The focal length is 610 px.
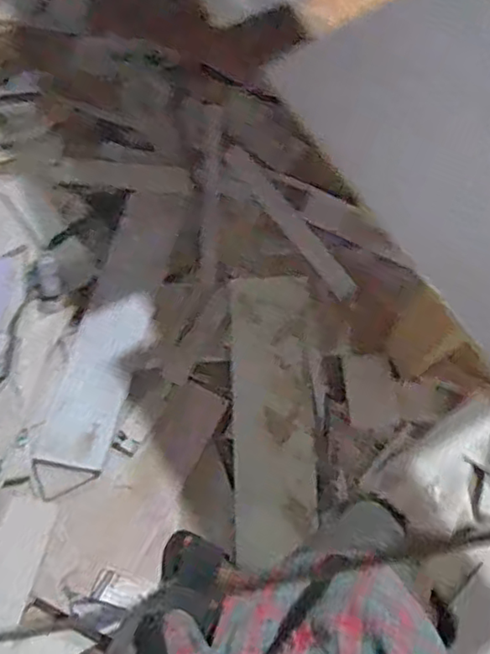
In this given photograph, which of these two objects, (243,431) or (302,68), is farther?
(243,431)

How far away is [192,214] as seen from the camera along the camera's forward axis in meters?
1.531

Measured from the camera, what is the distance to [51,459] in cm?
136.9

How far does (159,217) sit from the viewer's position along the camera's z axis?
1.541 metres

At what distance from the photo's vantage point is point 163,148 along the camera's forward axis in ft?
5.119

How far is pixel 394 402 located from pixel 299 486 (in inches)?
10.99

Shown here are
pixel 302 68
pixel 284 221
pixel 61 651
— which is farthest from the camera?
pixel 284 221

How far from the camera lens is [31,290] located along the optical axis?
1.482m

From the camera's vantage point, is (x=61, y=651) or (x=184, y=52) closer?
(x=61, y=651)

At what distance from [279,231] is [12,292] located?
665 millimetres

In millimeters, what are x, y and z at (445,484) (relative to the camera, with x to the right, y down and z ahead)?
(444, 342, 1362)

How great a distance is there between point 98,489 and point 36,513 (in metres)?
0.124

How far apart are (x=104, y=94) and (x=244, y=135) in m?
0.395

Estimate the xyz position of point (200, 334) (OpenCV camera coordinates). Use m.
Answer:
(-0.100, 0.012, 1.459)

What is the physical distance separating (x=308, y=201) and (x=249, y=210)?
0.151m

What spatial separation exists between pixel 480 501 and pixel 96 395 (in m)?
0.875

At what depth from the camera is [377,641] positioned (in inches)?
19.76

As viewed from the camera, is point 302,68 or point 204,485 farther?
point 204,485

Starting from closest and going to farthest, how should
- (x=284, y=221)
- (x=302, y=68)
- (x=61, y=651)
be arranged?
(x=302, y=68), (x=61, y=651), (x=284, y=221)

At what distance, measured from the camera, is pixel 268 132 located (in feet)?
4.886

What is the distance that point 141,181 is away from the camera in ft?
5.135

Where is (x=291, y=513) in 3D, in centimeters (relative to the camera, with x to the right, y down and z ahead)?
(10.6, 39.5, 137.5)

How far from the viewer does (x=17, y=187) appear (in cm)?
158.1
